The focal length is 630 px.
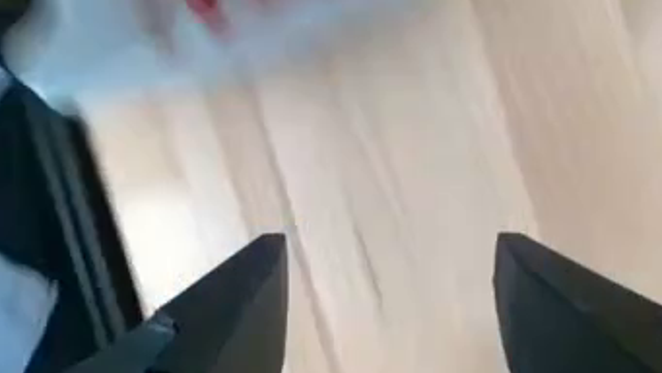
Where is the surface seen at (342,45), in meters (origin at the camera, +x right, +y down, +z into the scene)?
(0.005, -0.056, 0.251)

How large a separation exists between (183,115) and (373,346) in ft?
0.434

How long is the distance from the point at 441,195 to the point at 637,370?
0.578 feet

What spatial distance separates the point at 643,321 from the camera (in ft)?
0.237

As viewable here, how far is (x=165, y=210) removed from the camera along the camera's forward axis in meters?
0.300

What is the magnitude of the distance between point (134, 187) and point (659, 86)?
229mm

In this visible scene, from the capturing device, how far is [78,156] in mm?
322

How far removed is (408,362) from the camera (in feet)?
0.850

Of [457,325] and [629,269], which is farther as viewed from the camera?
[457,325]

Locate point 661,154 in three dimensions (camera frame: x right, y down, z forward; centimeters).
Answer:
(11.1, -1.1, 21.1)

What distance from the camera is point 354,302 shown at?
0.265 m

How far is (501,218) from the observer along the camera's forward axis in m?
0.236

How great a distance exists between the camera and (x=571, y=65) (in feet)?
0.717

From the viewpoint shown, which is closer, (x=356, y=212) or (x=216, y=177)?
(x=356, y=212)

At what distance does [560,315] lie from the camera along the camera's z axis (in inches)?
3.40

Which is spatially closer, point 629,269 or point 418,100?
point 629,269

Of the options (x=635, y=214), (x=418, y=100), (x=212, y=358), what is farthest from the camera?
(x=418, y=100)

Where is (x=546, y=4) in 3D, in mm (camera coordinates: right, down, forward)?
(76, -64, 219)

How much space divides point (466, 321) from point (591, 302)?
0.172 meters

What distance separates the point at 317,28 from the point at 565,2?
0.095 m

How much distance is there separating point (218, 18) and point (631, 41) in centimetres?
16.5

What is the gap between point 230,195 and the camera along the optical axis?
0.931 ft

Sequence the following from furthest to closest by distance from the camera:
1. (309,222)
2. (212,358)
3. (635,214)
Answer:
(309,222), (635,214), (212,358)
